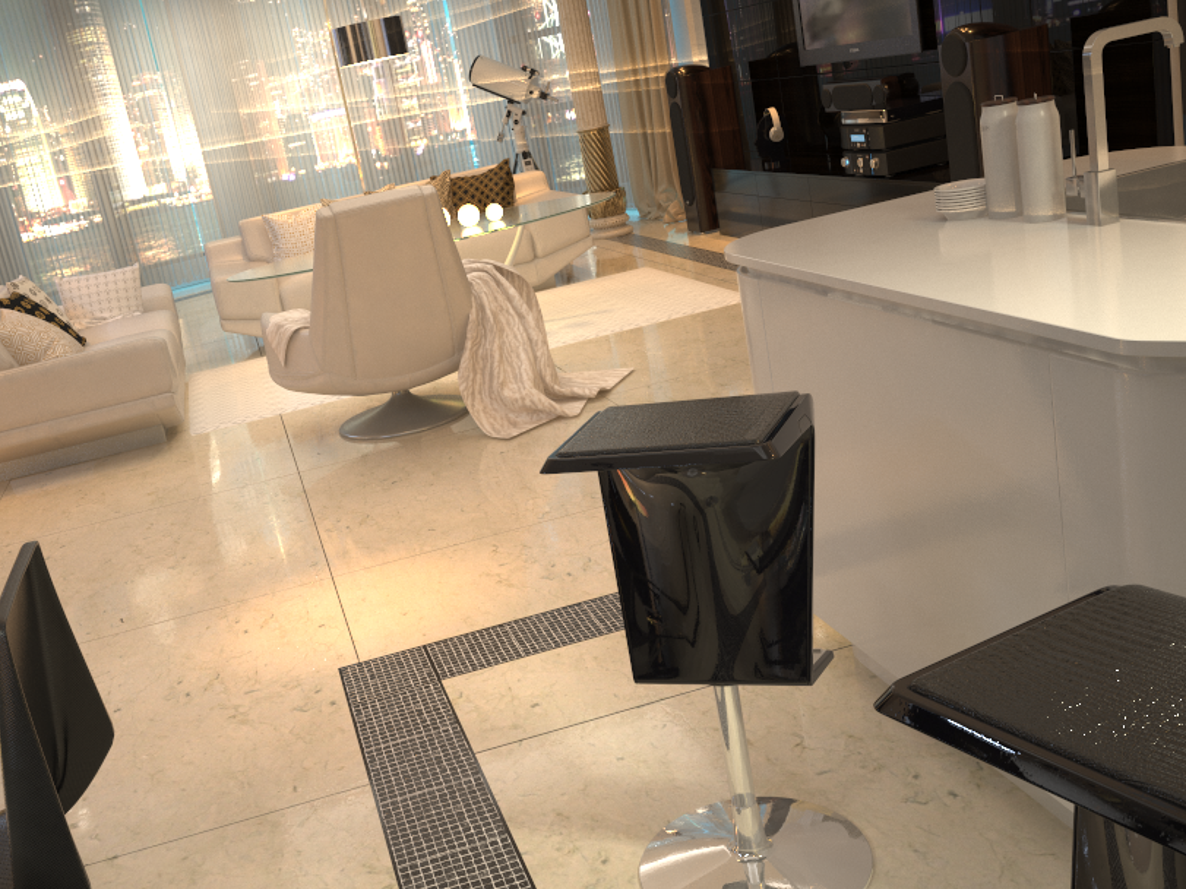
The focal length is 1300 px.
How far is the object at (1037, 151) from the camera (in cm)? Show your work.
Edges: (1035, 95), (1045, 221)
Actual size ≈ 22.0 cm
Apparent size = √((1045 - 1035)² + (221 - 95)²) = 126 px
Depth = focal length · actual size / apparent size = 1300 · 22.0 / 126 = 227.0 cm
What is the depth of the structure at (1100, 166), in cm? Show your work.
Edges: (1164, 17), (1089, 225)
Actual size ≈ 36.7 cm
Apparent size = √((1164 - 1089)² + (225 - 17)²) = 221 px
Depth = focal length · actual size / apparent size = 1300 · 36.7 / 221 = 215.9 cm
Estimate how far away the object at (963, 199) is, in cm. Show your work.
Edges: (935, 199), (986, 199)
Actual size ≈ 9.8 cm
Apparent size = 986 - 935 = 51 px
Depth = focal length · actual size / apparent size = 1300 · 9.8 / 51 = 249.8 cm
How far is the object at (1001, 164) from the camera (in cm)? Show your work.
Edges: (997, 95), (1002, 216)
Actual size ≈ 22.2 cm
Apparent size = √((1002 - 997)² + (216 - 95)²) = 121 px
Depth = focal length · actual size / apparent size = 1300 · 22.2 / 121 = 238.5 cm
